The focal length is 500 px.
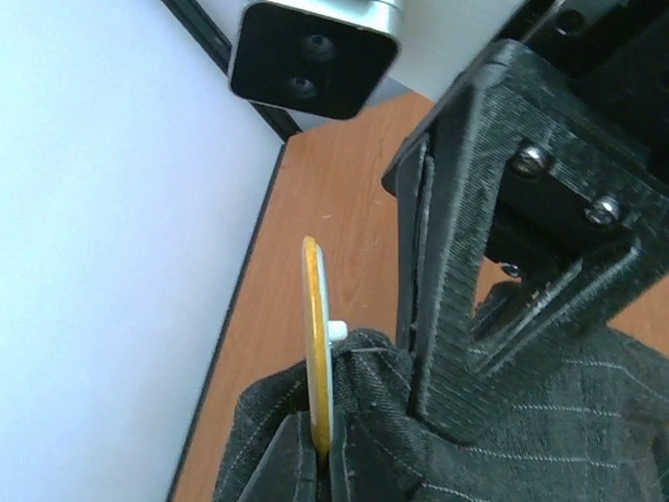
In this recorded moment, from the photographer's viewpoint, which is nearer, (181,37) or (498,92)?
(498,92)

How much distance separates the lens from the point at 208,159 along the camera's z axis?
0.745 meters

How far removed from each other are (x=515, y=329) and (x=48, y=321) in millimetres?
525

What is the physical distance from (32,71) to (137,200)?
7.19 inches

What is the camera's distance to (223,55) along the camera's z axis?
779 mm

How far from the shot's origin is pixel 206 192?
28.80 inches

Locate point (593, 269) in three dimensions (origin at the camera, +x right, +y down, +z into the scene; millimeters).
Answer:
(61, 5, 119)

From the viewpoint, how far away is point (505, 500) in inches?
4.23

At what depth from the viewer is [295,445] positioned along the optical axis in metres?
0.079

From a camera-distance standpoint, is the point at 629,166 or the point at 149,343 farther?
the point at 149,343

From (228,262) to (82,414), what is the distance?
29.8cm

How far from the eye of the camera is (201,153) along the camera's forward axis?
73.8 centimetres

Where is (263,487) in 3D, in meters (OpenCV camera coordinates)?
(-0.010, 0.032, 0.066)

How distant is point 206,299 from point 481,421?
0.629 m

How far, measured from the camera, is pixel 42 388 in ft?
1.607

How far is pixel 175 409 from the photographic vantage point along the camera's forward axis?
62.1 centimetres

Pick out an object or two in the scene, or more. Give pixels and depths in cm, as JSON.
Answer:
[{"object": "brooch", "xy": [315, 340], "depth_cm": 7.9}]

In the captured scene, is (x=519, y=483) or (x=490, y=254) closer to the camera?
(x=519, y=483)
